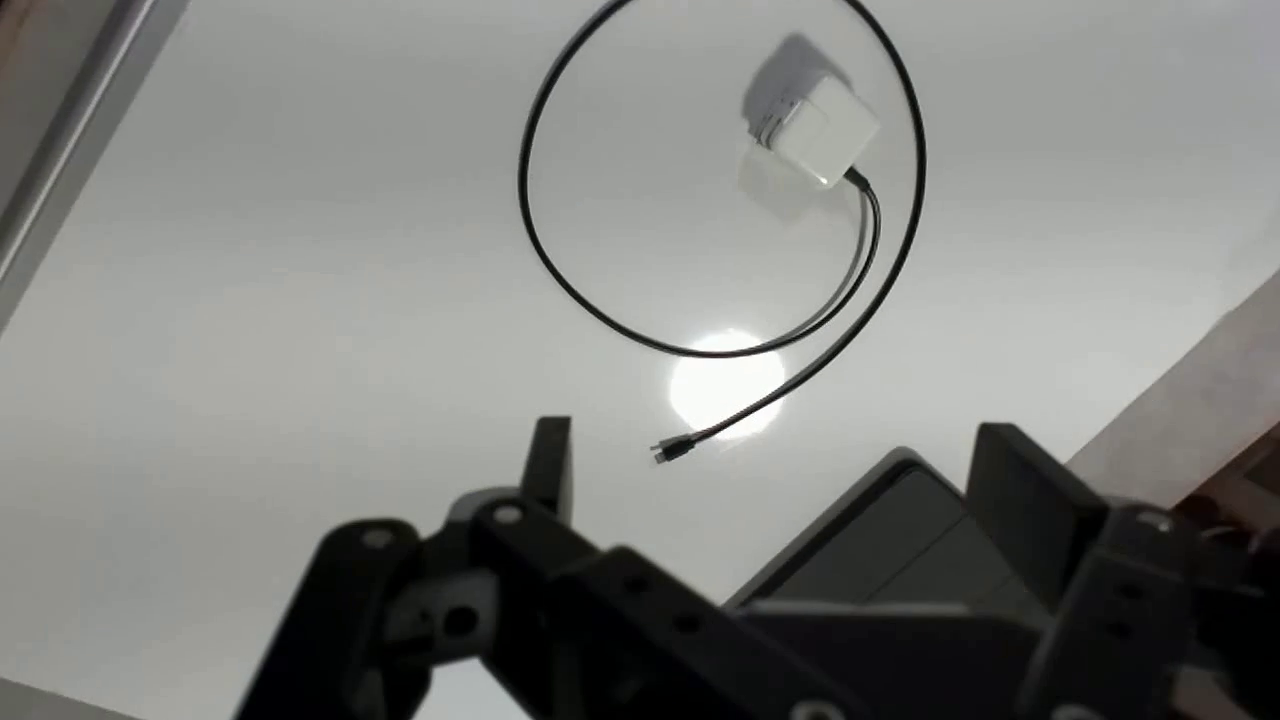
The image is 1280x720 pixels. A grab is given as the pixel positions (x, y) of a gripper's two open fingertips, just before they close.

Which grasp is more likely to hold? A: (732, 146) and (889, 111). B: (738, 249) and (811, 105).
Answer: A

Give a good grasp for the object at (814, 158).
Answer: [[763, 186], [862, 65]]

